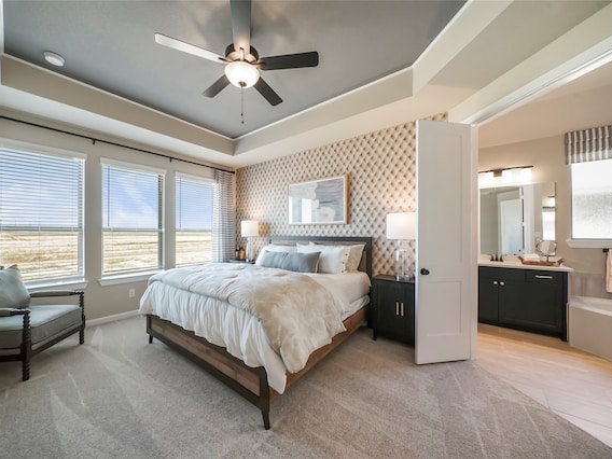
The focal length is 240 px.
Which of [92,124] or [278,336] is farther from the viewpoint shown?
[92,124]

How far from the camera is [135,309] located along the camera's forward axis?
12.4ft

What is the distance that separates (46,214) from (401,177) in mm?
4873

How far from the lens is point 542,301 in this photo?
3299mm

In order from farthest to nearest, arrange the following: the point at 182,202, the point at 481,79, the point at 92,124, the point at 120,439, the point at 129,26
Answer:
the point at 182,202
the point at 92,124
the point at 481,79
the point at 129,26
the point at 120,439

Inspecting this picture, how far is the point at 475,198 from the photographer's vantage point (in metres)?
2.74

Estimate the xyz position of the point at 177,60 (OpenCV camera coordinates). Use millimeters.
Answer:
(-1357, -1762, 2415)

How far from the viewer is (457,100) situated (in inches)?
113

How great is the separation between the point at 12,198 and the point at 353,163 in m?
4.61

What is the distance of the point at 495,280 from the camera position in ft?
11.9

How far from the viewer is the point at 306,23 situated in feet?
6.71

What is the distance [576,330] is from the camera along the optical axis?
300cm

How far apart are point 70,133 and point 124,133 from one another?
0.64m

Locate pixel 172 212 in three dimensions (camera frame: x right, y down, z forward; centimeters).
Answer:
(-252, -31, 433)

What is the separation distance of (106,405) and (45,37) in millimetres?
3246

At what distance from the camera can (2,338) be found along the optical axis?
1.98 meters

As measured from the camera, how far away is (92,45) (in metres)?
2.15

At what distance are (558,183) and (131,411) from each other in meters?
5.63

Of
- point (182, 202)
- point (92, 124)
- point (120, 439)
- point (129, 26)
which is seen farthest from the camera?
point (182, 202)

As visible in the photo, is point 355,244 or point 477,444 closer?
point 477,444

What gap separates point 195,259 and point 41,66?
3.38 metres

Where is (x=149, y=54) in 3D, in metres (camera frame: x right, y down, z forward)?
(-1.59, -1.76, 2.31)

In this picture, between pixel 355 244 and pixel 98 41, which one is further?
pixel 355 244
